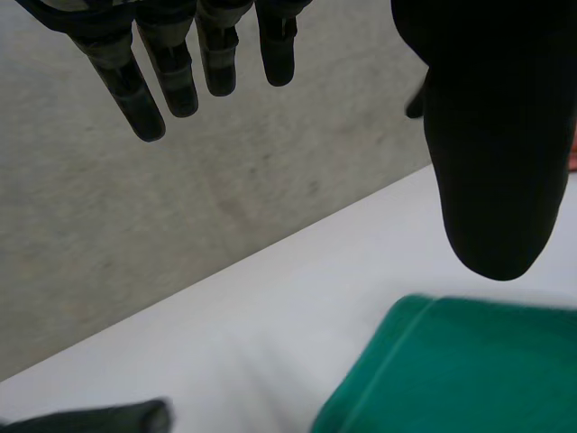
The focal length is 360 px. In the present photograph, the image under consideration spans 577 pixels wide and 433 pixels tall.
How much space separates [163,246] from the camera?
2.094 feet

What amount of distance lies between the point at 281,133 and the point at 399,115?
30.8 centimetres

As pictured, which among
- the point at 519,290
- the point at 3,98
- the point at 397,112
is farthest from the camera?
the point at 397,112

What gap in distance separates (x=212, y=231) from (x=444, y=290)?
440 millimetres

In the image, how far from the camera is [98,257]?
1.952ft

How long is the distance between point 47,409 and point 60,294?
0.673 feet

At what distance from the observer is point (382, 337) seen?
312 mm

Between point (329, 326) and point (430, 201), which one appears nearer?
point (329, 326)

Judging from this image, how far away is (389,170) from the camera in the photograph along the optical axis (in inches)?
32.81

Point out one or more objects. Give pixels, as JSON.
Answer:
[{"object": "towel", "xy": [459, 371]}]

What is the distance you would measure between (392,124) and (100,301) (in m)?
0.707

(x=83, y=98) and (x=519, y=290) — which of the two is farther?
(x=83, y=98)

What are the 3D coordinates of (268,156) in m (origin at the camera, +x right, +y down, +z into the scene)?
(-0.042, -0.125, 0.704)

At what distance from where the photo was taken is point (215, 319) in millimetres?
485

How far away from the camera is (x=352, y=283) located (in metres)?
0.441

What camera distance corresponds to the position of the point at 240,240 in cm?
69.7

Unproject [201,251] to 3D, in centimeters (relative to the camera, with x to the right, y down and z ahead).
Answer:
(-16.6, 6.0, 66.7)

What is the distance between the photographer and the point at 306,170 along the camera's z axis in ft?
2.432
